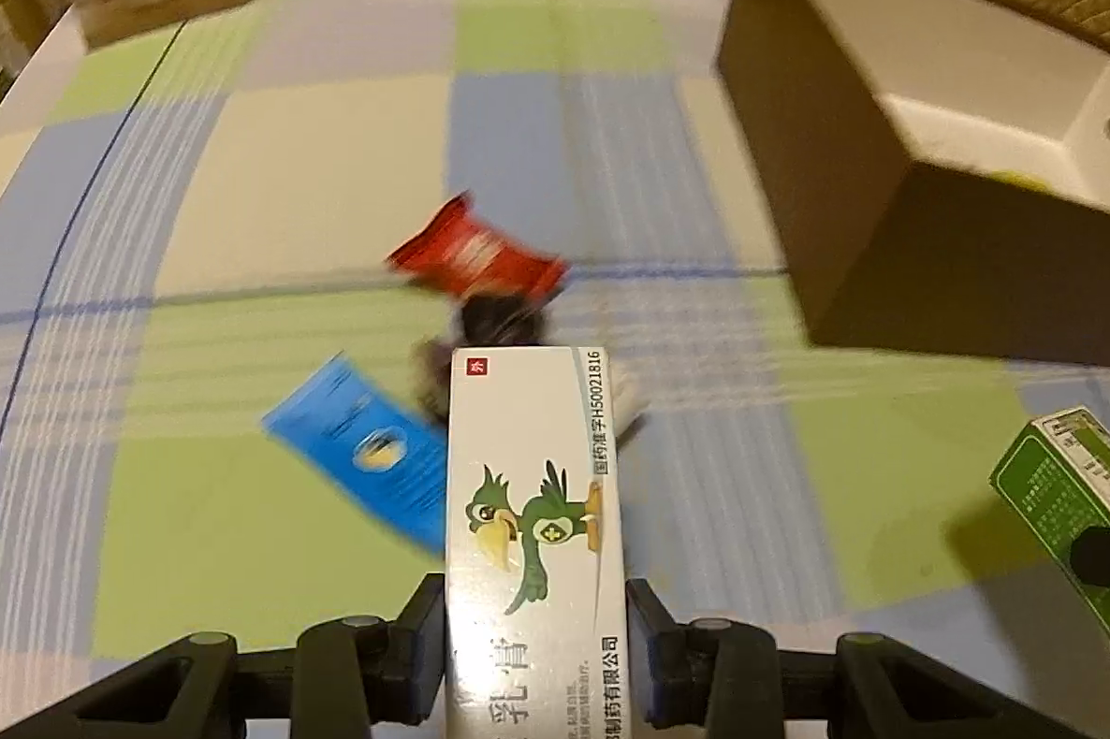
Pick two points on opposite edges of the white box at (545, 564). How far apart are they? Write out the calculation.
Actual size ≈ 3.7 cm
Endpoints: (447, 566), (623, 564)
Size in pixels = √((623 - 447)² + (566 - 564)²) = 176 px
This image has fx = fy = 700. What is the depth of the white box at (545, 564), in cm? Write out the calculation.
Depth = focal length · actual size / size in pixels = 700 · 3.7 / 176 = 14.7 cm
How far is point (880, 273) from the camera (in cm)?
26.7
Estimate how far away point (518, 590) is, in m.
0.142
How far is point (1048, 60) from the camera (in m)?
0.381
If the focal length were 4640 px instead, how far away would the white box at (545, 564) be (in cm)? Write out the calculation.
Depth = focal length · actual size / size in pixels = 4640 · 3.7 / 176 = 97.5 cm
